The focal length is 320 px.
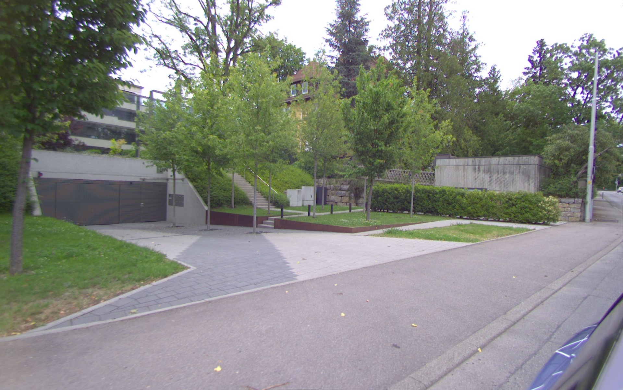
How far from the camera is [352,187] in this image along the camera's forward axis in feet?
81.6

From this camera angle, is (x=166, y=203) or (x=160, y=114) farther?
(x=166, y=203)

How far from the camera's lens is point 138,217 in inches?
761

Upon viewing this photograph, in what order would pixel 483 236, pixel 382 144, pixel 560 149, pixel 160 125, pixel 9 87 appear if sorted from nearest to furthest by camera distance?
pixel 9 87, pixel 483 236, pixel 382 144, pixel 160 125, pixel 560 149

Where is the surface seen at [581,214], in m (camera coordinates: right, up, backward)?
(14.14, -1.12, -16.62)

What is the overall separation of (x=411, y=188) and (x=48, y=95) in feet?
57.0

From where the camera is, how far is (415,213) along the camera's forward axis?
18.0 m

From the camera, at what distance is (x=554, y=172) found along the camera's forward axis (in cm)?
1860

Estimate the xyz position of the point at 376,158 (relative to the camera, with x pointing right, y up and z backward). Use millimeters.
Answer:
(2668, 1230, -12498)

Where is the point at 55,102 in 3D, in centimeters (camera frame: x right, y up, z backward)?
(-397, 135, -508)

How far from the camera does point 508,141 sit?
38830 mm

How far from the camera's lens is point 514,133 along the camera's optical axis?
3980cm

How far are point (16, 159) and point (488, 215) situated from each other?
2163 centimetres

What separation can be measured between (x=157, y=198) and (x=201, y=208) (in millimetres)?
4046

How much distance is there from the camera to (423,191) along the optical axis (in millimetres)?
18402

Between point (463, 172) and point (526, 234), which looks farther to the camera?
point (463, 172)

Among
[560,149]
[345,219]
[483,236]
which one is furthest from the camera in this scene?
[560,149]

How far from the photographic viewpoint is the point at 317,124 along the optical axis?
584 inches

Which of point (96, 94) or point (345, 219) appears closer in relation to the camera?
point (96, 94)

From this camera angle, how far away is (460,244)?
854 centimetres

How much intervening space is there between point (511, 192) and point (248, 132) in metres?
12.9

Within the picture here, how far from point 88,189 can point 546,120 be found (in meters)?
46.0

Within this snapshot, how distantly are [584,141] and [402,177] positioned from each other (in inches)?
404
